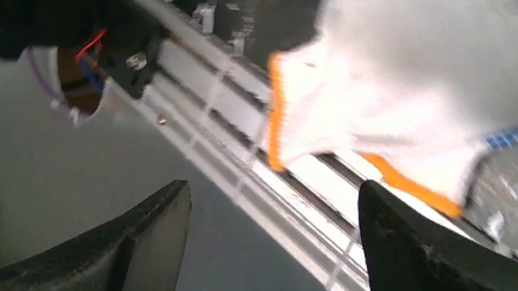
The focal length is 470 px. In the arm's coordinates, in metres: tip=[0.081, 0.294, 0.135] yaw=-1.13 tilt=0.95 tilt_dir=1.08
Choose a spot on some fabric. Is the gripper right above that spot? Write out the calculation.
Fabric: at (491, 17)
Spot straight below the gripper: (425, 141)
Gap right in the image ≈ 0.029 m
Gap up in the image ≈ 0.060 m
Image right, in the arm's axes = (cos(yaw), sin(yaw)) = (cos(-1.13), sin(-1.13)) = (0.427, -0.904)
Image up, in the arm's axes = (-sin(yaw), cos(yaw)) = (0.904, 0.427)
Move = gap right · image right + gap up · image up = 0.029 · (0.427, -0.904) + 0.060 · (0.904, 0.427) = (0.067, -0.001) m
Target = tip + move = (0.081, 0.294) + (0.067, -0.001) = (0.148, 0.293) m
Length of the move = √(0.067² + (-0.001)²) = 0.067 m
Lined up (within 0.02 m)? 0.067 ≥ 0.02, so no
